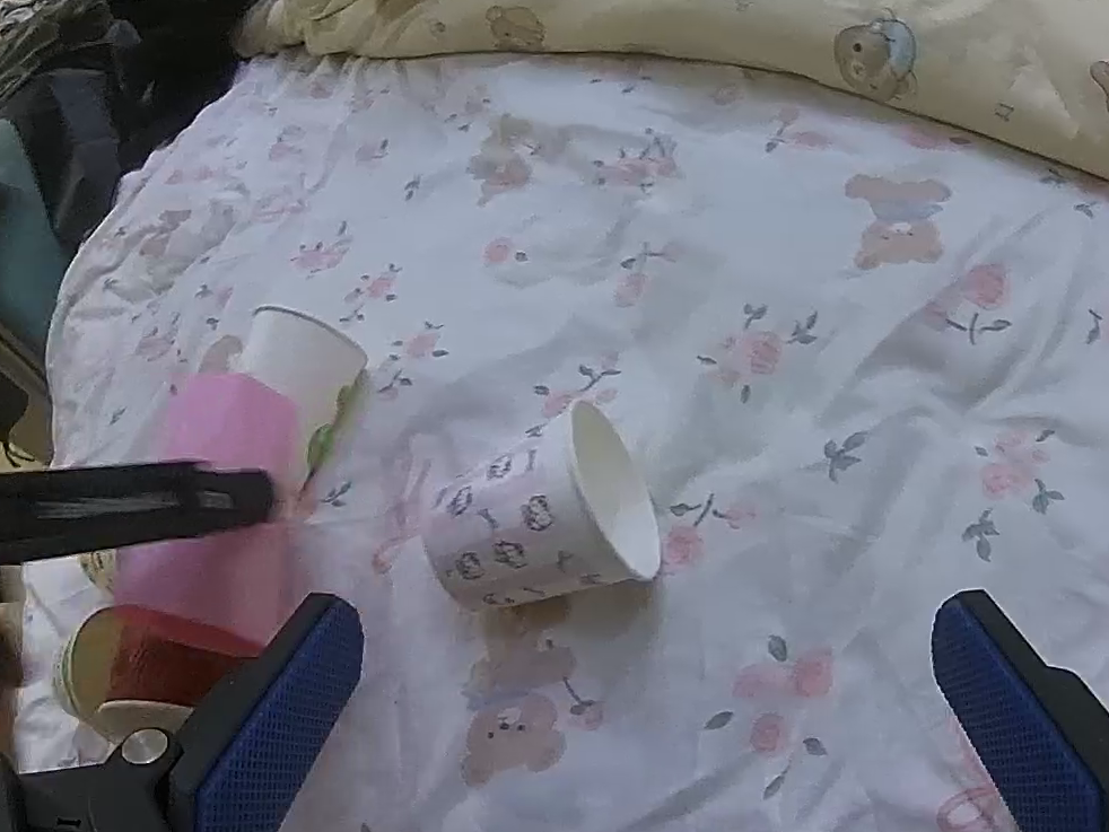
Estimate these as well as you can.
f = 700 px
Q1. If the pink cup @ (219, 589) stays put, which way does the small printed cup @ (558, 514) go to reach it, right or left?
Options: left | right
A1. left

Q2. Is the small printed cup @ (558, 514) too wide for the jaws at an opening of 3 cm?
Options: Yes | No
A2. Yes

